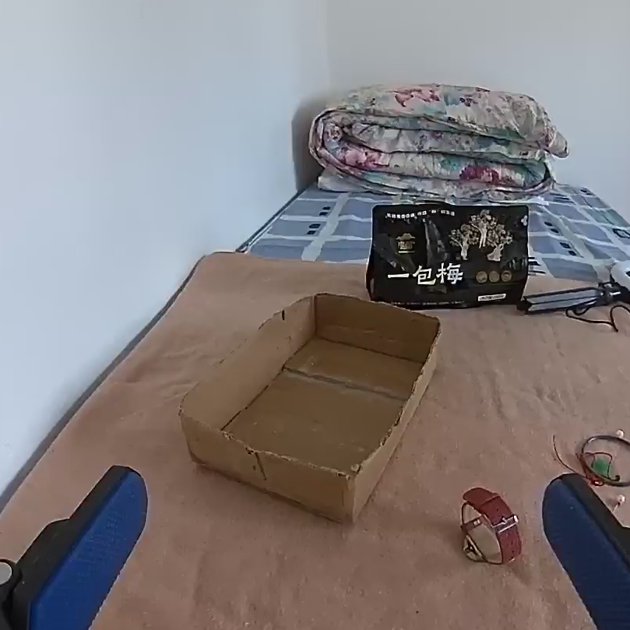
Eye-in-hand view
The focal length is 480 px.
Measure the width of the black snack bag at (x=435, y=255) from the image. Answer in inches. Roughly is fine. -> 6 inches.
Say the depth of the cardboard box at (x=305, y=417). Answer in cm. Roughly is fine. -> 47 centimetres.
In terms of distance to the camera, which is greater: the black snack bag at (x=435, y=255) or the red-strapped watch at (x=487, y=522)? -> The black snack bag.
